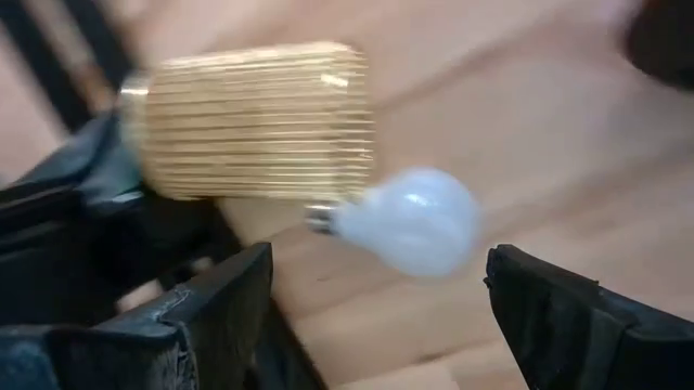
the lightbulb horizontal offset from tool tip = right: 1.0 inches
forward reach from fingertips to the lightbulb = 3.6 inches
